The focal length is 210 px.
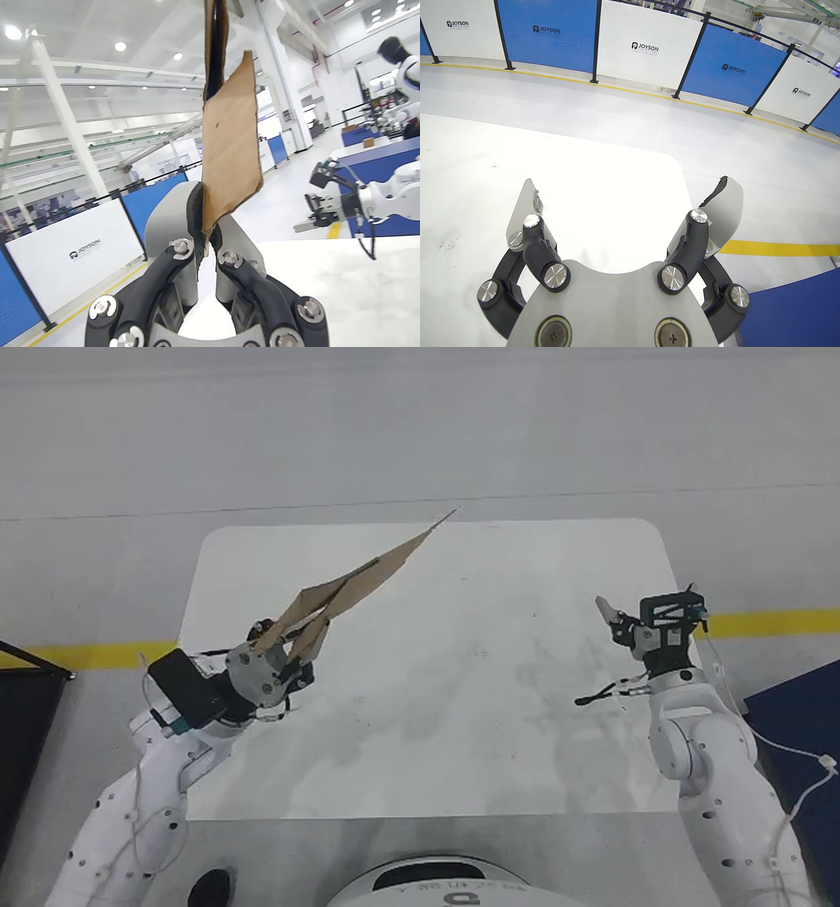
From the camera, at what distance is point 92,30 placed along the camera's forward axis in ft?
12.181

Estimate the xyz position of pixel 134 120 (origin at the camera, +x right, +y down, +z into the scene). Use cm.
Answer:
(-201.4, -142.1, 582.7)

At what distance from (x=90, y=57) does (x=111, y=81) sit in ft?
1.963

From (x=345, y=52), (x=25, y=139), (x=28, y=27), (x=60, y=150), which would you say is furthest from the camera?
(x=345, y=52)

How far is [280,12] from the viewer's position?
5.449 m

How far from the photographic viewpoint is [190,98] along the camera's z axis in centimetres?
676.9

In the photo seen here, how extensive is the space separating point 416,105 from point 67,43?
4.705 metres

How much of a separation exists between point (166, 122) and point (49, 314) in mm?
5450

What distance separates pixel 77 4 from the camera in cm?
320.4

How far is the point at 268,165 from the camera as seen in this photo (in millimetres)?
6091

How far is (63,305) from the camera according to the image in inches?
76.05

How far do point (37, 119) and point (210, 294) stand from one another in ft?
17.163

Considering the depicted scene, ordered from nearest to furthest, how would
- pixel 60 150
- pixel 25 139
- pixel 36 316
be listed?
pixel 36 316 < pixel 25 139 < pixel 60 150

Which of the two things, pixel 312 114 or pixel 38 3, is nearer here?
pixel 38 3

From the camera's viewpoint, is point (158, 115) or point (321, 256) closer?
point (321, 256)

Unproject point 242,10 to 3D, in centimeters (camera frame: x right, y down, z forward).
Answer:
(82.9, -416.9, 585.5)

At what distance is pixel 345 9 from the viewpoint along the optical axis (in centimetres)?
628.0

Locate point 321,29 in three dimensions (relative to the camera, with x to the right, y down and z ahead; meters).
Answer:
(3.432, -4.410, 6.903)

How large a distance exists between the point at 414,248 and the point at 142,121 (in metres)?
6.228

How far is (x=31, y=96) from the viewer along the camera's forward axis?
378.7cm

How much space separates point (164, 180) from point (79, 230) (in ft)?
5.326

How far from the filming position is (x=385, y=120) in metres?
1.945

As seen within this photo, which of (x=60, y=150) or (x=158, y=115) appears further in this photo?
(x=158, y=115)
